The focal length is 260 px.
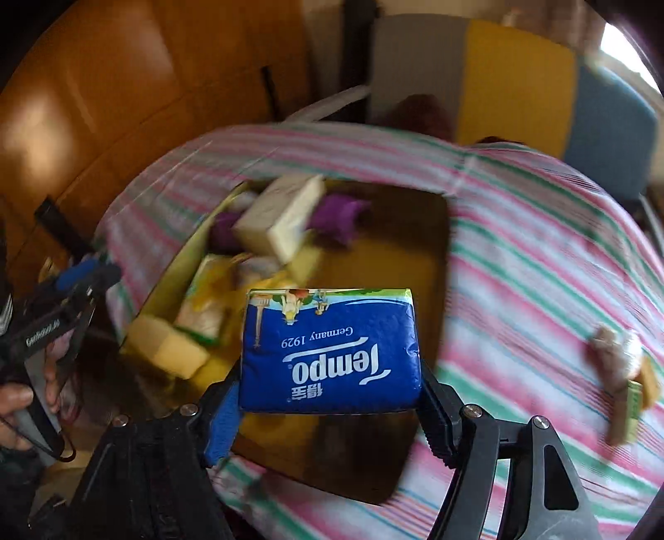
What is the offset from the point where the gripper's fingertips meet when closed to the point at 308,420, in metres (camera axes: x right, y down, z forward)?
(-0.019, 0.071, 0.061)

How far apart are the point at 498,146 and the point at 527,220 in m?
0.208

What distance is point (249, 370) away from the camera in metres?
0.098

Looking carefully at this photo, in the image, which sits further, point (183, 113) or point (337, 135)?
point (183, 113)

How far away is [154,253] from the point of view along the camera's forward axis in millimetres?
351

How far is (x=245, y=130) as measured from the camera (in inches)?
23.38

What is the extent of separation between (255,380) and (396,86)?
1.061 meters

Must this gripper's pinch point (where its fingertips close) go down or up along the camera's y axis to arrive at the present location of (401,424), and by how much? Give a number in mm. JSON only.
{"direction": "down", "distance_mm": 70}

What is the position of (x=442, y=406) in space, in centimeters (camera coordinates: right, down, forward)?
(3.9, 4.1, 7.7)

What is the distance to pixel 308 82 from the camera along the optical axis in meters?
1.092

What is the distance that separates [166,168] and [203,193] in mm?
333

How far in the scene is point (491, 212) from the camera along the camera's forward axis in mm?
289

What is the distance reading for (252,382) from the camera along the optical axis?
0.095 m

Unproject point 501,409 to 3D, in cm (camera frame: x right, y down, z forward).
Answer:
(14.8, 10.3, 16.6)

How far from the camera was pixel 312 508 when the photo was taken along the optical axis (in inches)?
5.82

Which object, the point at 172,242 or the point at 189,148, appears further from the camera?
the point at 189,148

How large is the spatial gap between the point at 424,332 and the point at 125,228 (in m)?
0.617

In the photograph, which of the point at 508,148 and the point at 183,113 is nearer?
the point at 508,148

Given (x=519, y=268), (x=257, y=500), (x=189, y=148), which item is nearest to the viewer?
(x=257, y=500)

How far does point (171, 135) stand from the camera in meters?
0.696

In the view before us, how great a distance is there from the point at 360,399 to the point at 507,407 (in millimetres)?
174

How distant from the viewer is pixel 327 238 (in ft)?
0.961

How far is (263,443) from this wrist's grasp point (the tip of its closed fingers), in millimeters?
122

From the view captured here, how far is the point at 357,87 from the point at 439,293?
1.000 metres

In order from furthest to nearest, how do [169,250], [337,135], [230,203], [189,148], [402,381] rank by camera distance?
[189,148]
[337,135]
[169,250]
[230,203]
[402,381]

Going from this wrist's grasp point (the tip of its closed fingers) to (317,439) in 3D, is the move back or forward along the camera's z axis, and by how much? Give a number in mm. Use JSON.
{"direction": "forward", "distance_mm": 51}

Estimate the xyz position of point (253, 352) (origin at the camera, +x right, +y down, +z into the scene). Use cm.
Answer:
(-3.2, 2.6, 10.1)
